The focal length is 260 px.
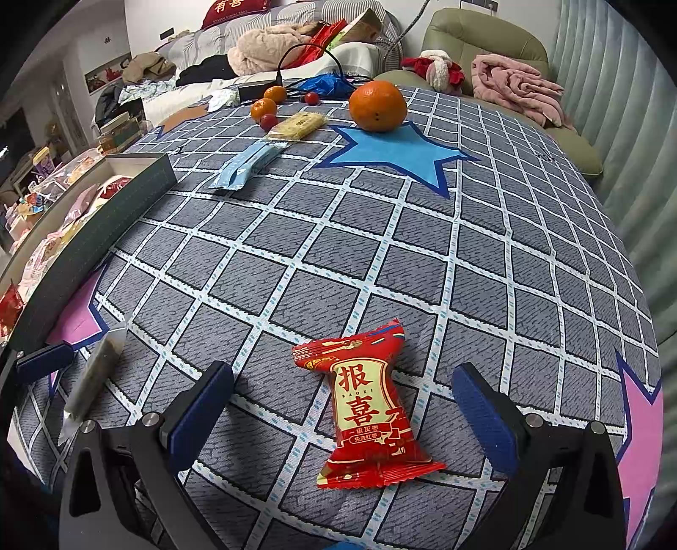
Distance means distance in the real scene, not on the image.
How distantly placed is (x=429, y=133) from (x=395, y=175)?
127 millimetres

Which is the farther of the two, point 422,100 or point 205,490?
point 422,100

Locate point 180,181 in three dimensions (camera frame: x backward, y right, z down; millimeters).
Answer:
(-207, -158, -106)

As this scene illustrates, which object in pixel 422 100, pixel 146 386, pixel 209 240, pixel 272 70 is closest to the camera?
pixel 146 386

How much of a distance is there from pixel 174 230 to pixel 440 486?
22.4 centimetres

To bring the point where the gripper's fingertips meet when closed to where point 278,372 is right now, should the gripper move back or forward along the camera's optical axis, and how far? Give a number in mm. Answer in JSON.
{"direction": "back", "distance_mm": 18}

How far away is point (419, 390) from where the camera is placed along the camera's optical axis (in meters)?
0.10

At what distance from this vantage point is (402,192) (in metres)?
0.18

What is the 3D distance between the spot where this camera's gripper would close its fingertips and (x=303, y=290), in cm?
4.2

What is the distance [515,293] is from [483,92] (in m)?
1.21

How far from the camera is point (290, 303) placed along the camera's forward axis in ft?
0.43

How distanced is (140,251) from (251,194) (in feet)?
0.32

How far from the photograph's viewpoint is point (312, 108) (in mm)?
294

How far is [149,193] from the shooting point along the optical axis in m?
0.18

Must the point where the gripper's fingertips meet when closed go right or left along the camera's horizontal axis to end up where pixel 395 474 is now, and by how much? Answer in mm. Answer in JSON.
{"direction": "right", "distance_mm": 18}

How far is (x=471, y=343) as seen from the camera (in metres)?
0.12

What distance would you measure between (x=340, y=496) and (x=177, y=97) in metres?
1.91

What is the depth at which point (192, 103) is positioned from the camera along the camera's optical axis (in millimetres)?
1061

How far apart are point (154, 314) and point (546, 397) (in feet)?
0.73

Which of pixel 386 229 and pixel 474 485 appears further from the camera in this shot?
pixel 386 229

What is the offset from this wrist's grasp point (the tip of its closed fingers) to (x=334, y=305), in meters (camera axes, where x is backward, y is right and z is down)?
(0.000, -0.005, -0.029)

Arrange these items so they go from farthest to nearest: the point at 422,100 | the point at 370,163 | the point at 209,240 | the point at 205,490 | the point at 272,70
the point at 272,70
the point at 422,100
the point at 370,163
the point at 209,240
the point at 205,490

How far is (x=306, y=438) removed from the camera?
0.311ft

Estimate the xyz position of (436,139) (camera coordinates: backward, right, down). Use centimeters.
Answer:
(-25.0, 11.0, -17.2)

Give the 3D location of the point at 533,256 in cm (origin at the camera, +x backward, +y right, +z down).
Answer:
(-15.0, 13.8, -2.3)

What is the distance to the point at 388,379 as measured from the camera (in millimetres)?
85
